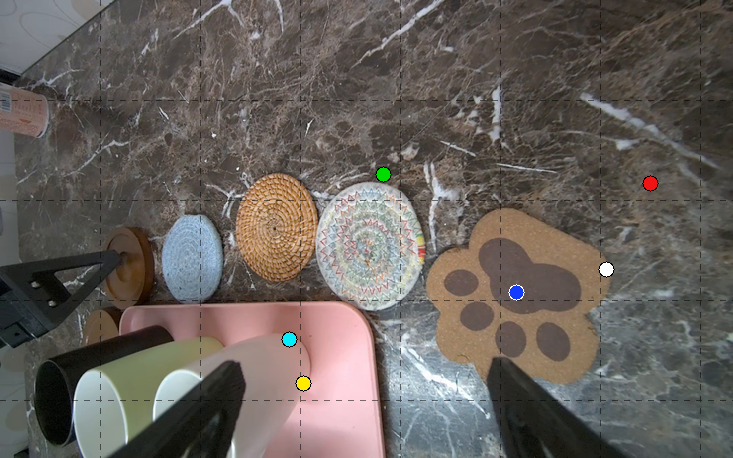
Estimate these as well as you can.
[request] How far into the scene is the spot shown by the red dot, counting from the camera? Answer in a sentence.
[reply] Along the camera's viewing axis, the spot shown by the red dot is 16.7 cm out.
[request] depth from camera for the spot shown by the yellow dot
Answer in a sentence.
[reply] The camera sees the spot shown by the yellow dot at a depth of 24.0 cm.
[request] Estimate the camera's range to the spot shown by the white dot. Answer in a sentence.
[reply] The spot shown by the white dot lies at roughly 17.0 cm from the camera.
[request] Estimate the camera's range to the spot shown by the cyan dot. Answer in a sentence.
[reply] In this image, the depth of the spot shown by the cyan dot is roughly 25.3 cm.
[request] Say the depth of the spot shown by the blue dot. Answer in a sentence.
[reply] The z-distance from the camera to the spot shown by the blue dot is 19.0 cm.
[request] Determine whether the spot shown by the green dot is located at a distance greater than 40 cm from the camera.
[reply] No
